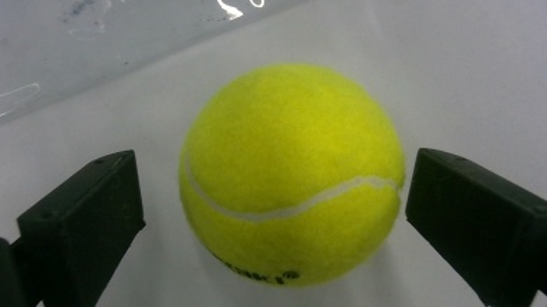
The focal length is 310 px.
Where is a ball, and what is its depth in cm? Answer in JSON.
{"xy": [293, 171], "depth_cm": 6.6}
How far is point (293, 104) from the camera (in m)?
0.070
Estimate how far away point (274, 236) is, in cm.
7.0
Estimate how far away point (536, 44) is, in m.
0.135
